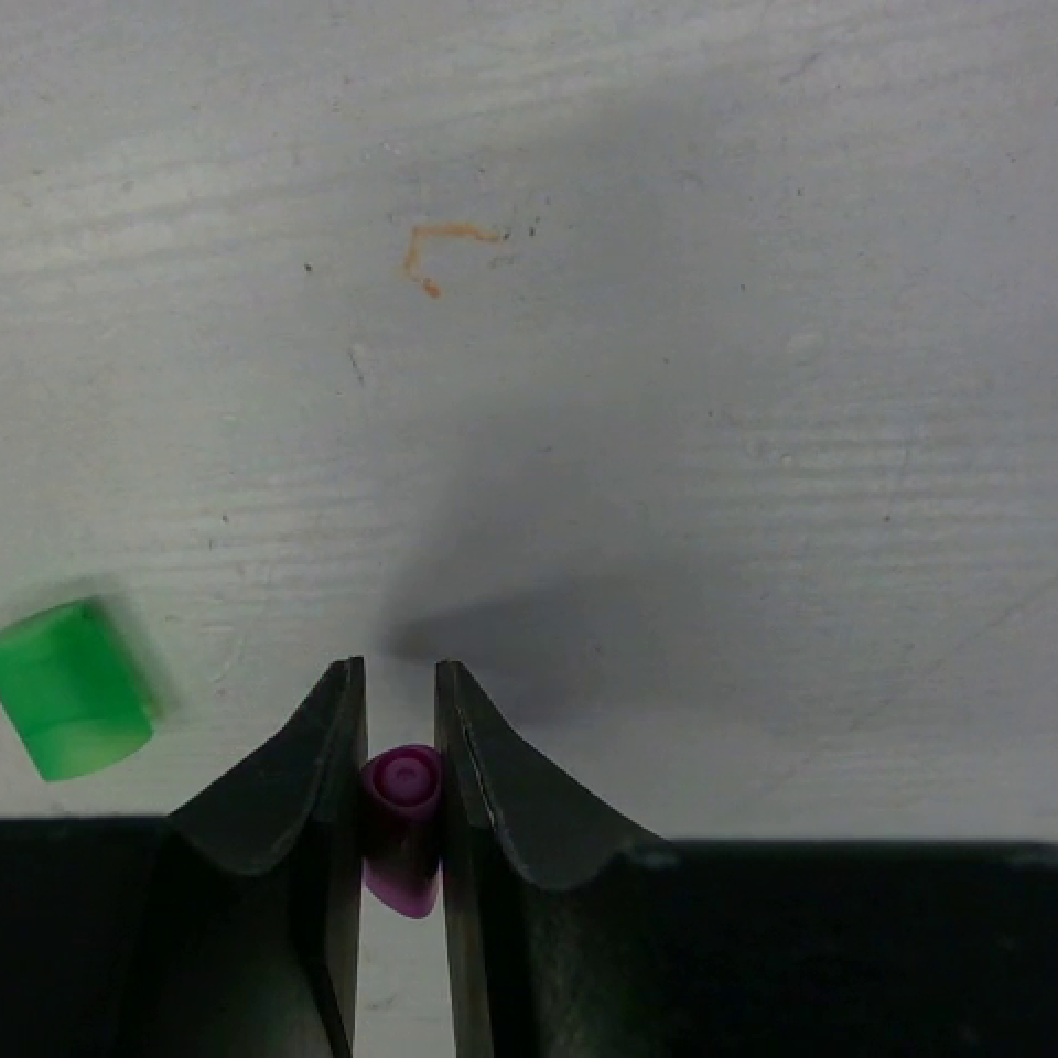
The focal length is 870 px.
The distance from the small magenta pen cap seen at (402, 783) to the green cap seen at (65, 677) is 83 mm.
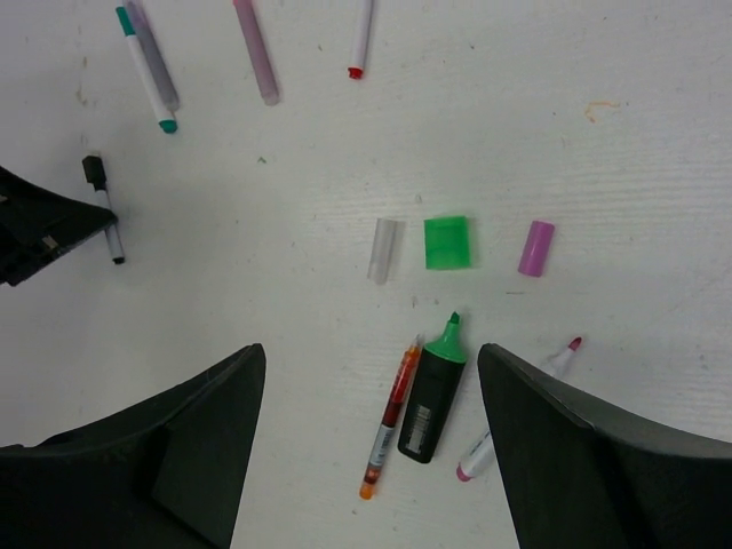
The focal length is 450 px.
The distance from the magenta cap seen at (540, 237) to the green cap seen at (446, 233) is 53 mm.
